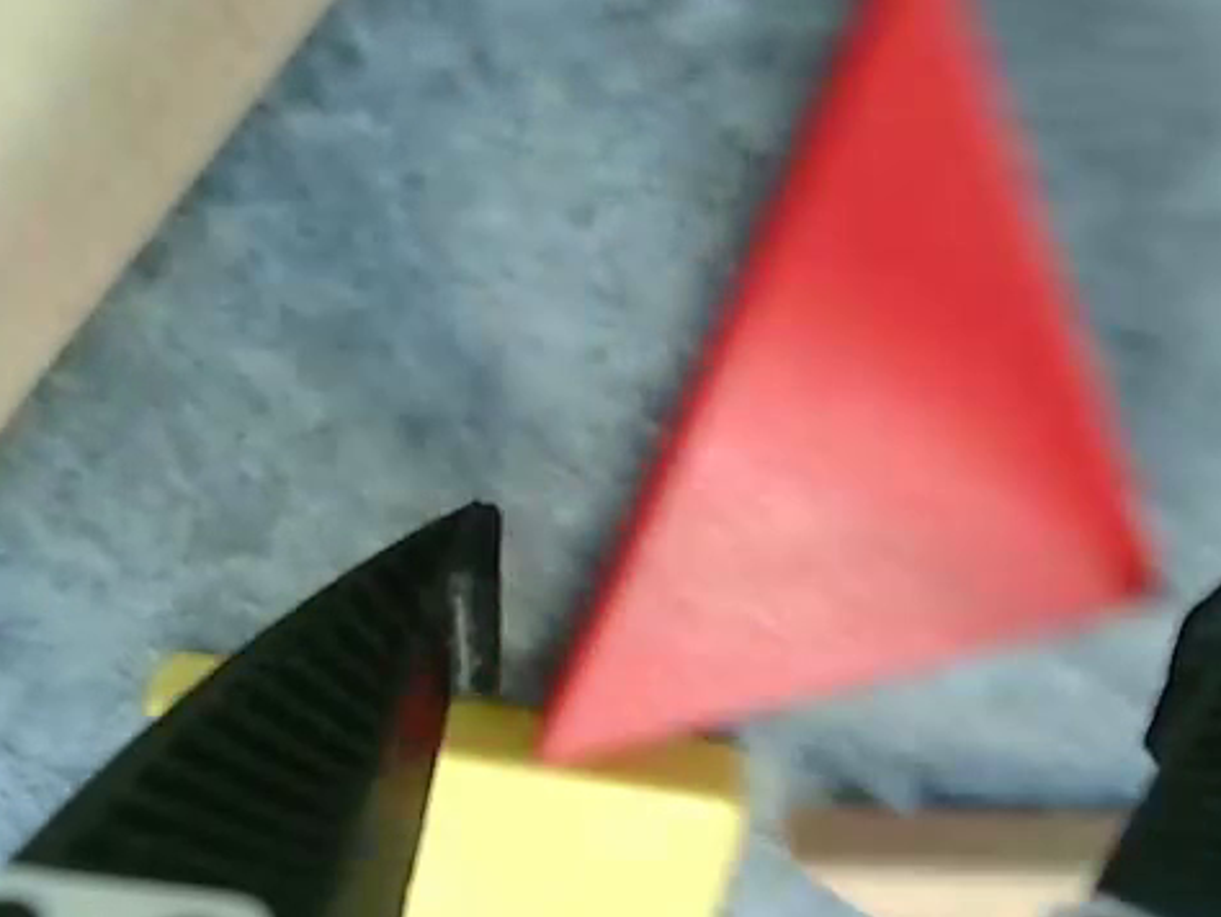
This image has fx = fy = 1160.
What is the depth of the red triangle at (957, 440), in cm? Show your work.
Real size ≈ 4.4 cm
Endpoints: (715, 333), (1143, 523)
Apparent size = √((1143 − 715)² + (523 − 333)²) = 468 px
Depth = focal length × real size ÷ apparent size = 1160 × 4.4 ÷ 468 = 10.9 cm
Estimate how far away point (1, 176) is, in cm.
10.9
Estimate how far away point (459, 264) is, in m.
0.112
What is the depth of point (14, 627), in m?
0.138
